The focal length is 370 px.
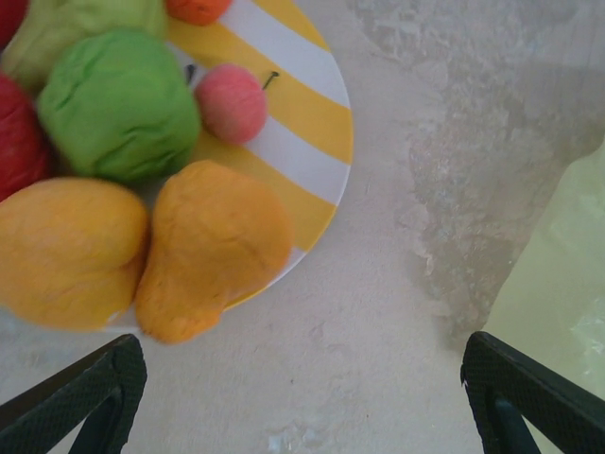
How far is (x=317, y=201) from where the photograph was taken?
227mm

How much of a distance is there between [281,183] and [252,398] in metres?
0.124

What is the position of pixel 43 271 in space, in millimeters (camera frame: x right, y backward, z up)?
(-93, -133, -17)

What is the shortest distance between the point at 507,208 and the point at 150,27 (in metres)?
0.265

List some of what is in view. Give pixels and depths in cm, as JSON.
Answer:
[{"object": "striped plate", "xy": [302, 104], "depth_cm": 24.4}]

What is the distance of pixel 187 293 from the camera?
0.155m

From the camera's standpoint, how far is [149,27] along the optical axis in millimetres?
187

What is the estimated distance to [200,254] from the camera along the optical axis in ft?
0.485

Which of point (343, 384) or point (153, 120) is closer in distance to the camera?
point (153, 120)

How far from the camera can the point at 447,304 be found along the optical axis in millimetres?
243

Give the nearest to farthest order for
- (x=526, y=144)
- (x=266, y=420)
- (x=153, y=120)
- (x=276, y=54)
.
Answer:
1. (x=153, y=120)
2. (x=266, y=420)
3. (x=276, y=54)
4. (x=526, y=144)

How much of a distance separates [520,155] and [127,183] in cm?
28.7

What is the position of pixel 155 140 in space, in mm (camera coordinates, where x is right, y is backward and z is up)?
(-63, -161, 37)

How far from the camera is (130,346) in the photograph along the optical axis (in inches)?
3.65

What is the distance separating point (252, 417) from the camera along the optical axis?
19.6 centimetres

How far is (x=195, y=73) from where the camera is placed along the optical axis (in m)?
0.231

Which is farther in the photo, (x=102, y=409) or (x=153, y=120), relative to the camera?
(x=153, y=120)

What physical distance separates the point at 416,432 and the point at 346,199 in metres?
0.148
